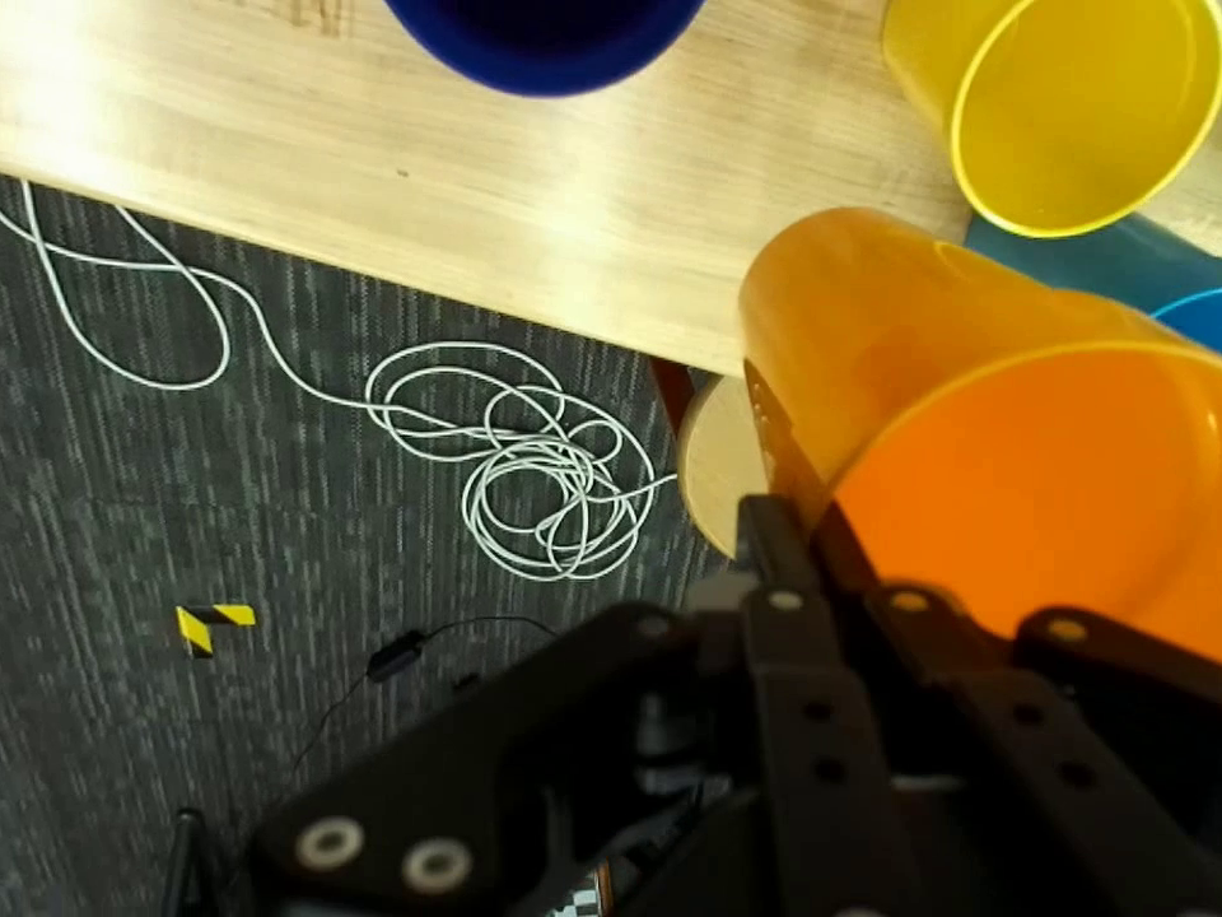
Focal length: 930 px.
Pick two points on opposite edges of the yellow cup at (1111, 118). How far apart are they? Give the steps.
True span ≈ 9.0 cm
Opposite edges: (927, 118), (1213, 118)
Span in pixels = 1213 - 927 = 286 px
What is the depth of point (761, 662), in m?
0.107
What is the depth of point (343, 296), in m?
1.518
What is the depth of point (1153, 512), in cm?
18.7
